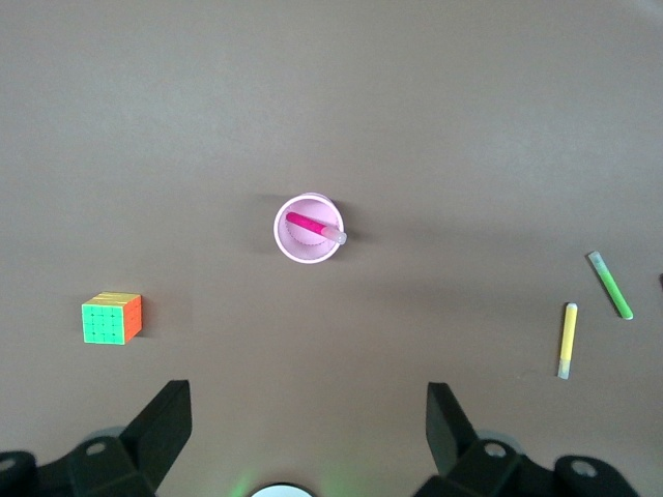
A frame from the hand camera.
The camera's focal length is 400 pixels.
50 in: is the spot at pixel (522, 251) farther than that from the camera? nope
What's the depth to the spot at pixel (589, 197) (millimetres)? 624 mm
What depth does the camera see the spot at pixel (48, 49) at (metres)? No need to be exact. 0.56 m
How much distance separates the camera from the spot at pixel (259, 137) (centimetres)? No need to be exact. 59 cm
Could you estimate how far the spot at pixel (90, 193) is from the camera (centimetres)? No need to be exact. 60 cm
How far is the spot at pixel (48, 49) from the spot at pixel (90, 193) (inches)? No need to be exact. 8 in
